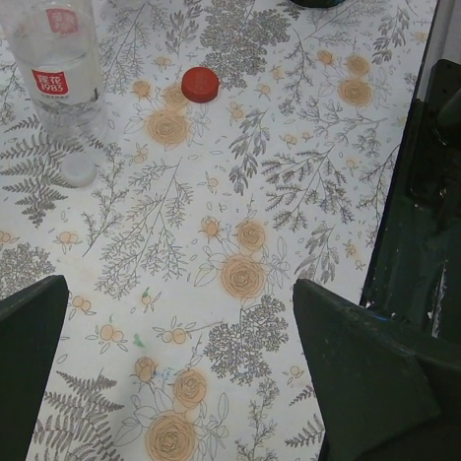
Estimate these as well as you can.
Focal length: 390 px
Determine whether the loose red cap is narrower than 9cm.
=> yep
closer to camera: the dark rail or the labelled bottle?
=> labelled bottle
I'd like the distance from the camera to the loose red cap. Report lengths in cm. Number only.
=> 40.8
